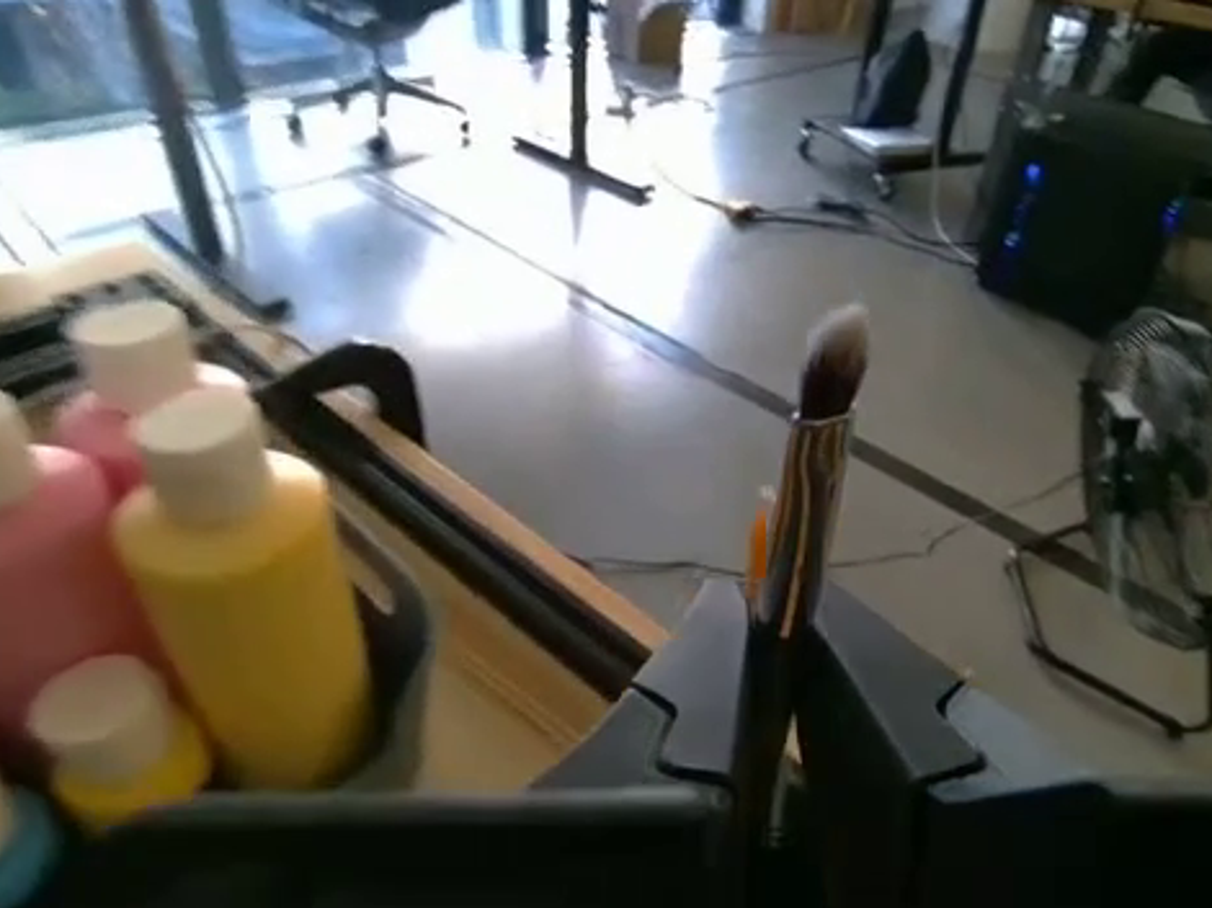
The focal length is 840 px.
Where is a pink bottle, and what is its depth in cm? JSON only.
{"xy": [130, 336], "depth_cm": 22.4}
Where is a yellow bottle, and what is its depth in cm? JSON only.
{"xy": [223, 530], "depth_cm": 20.4}
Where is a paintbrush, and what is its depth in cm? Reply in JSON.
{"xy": [834, 365], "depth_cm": 8.5}
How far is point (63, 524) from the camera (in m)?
0.205
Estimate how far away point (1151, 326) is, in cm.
133.4
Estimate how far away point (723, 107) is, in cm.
400.9
